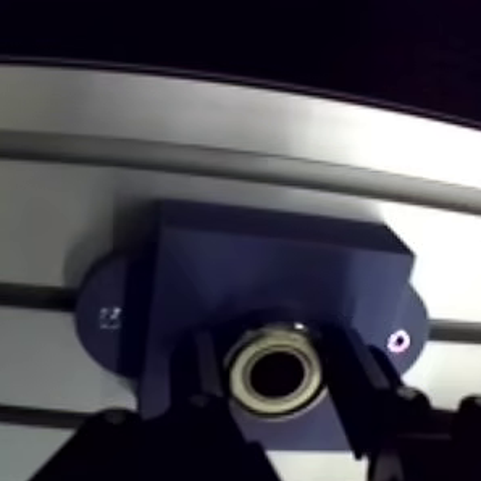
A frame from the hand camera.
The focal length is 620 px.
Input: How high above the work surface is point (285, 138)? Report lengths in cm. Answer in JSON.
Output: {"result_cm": 0.0}
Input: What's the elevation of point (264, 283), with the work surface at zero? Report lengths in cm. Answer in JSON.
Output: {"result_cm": 2.5}
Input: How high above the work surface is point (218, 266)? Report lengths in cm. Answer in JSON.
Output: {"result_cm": 2.4}
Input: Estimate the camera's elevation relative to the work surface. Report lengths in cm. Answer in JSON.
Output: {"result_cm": 17.7}
